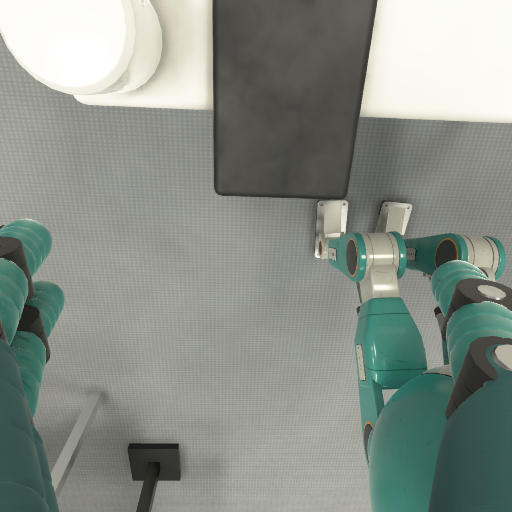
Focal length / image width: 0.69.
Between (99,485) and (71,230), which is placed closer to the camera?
(71,230)

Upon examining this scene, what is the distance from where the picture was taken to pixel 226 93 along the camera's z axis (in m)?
0.30

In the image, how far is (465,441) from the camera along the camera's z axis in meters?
0.06

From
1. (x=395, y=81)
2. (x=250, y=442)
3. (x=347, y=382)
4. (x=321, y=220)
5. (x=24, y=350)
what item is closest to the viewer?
(x=24, y=350)

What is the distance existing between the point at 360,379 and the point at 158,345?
0.89 metres

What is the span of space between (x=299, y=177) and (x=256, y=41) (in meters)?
0.12

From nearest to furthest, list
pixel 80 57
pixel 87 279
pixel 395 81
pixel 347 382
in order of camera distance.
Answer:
pixel 80 57 → pixel 395 81 → pixel 87 279 → pixel 347 382

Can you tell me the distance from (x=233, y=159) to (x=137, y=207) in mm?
880

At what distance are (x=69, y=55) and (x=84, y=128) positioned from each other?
91.1 centimetres

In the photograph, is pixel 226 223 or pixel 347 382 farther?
pixel 347 382

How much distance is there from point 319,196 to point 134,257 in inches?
38.62

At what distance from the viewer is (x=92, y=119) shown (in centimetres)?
101.3

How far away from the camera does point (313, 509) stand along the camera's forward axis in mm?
1853

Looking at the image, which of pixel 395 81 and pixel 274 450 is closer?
pixel 395 81

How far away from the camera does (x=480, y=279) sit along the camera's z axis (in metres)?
0.11

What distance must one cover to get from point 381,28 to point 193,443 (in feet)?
5.61

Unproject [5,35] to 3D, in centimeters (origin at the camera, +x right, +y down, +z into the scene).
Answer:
(-15.4, -13.5, 22.0)

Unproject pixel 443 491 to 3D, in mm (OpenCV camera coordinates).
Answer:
(30, 37, 57)

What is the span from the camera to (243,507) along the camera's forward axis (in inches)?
71.97

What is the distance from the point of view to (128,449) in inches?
61.80

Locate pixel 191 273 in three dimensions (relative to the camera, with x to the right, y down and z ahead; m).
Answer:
(-0.222, 0.060, 1.235)

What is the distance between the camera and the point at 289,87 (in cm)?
30.1

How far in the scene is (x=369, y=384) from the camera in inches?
25.85
